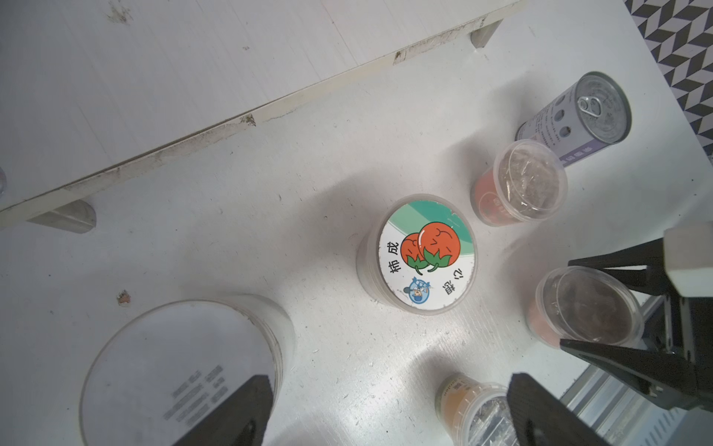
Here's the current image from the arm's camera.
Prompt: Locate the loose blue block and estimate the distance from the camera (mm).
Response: not visible

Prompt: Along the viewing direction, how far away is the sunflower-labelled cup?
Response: not in this picture

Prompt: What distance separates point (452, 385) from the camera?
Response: 243 millimeters

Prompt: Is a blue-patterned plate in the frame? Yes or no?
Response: no

